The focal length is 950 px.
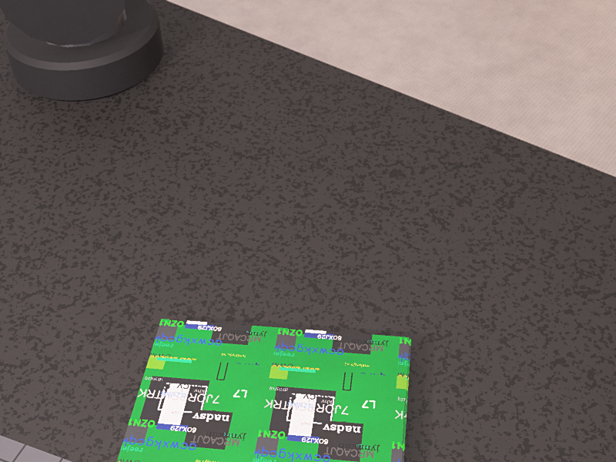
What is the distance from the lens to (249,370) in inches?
20.12

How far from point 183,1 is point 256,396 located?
7.408 ft

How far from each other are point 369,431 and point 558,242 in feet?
0.642

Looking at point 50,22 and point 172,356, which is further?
point 50,22

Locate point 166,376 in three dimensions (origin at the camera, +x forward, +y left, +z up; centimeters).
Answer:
(51.0, 7.6, -7.8)

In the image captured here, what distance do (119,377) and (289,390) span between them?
10.0 cm

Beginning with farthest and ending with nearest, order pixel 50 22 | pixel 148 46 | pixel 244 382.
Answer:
pixel 148 46 → pixel 50 22 → pixel 244 382

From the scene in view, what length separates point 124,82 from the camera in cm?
72.1

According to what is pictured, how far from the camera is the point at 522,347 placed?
21.10 inches

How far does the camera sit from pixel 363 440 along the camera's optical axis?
0.477m

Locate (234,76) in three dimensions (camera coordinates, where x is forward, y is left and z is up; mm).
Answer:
(740, 57, 120)

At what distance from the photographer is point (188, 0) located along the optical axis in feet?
8.588

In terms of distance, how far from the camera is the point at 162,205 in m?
0.634

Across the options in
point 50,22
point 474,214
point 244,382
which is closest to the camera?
point 244,382

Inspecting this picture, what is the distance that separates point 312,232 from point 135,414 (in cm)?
17.6

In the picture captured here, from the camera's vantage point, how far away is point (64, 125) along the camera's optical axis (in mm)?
702

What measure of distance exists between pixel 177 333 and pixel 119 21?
0.299 meters

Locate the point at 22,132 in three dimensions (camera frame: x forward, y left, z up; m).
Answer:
(0.696, 0.209, 0.072)

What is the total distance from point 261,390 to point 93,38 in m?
0.324

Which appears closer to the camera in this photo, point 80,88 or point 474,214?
point 474,214

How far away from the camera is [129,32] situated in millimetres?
726

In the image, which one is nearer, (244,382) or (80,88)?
(244,382)

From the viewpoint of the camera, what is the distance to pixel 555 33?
2.437m
